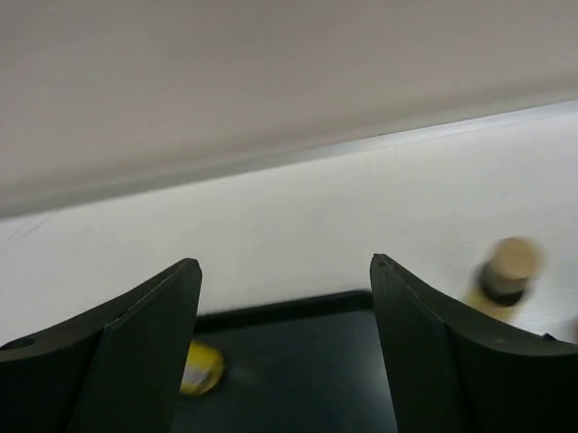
The slim yellow-labelled bottle at pixel [499, 291]: how far in front of the fingers, along the direction the hand points?
A. 4 centimeters
B. 2 centimeters
C. 12 centimeters
D. 6 centimeters
D.
Which way is the slim yellow-labelled bottle at pixel [499, 291] from the fingertips, left or right, and how far?
A. 16 centimeters left
B. 16 centimeters right
B.
